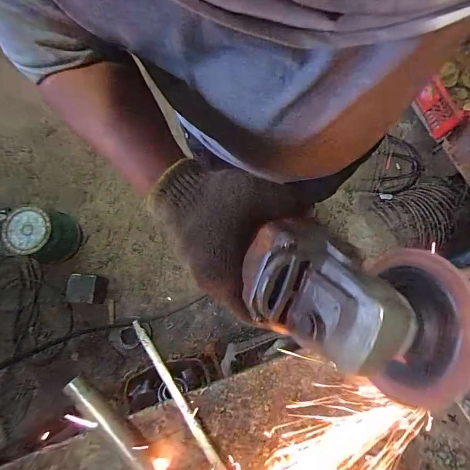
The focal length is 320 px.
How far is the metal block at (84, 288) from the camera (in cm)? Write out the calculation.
Edges: (65, 288), (107, 288)
Real size ≈ 15.2 cm
Apparent size = 107 - 65 = 42 px
Depth = focal length · real size / apparent size = 320 · 15.2 / 42 = 115.8 cm
